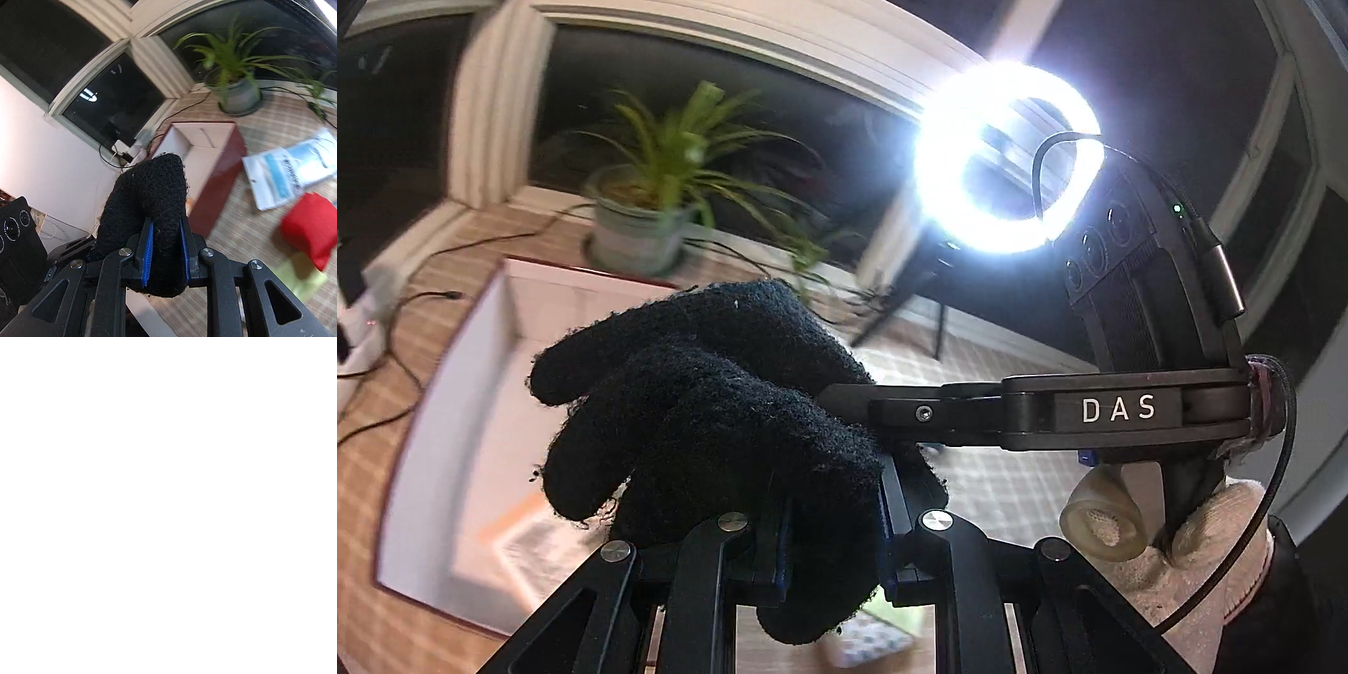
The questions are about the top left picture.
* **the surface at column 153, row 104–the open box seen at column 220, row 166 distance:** 21 inches.
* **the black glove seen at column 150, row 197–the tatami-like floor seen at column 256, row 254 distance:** 9 inches.
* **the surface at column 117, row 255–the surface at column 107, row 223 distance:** 2 inches.
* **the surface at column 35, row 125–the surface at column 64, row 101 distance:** 5 inches.
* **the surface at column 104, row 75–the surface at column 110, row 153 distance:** 12 inches.
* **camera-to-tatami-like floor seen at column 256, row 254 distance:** 9 inches.
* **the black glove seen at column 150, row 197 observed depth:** 4 inches.
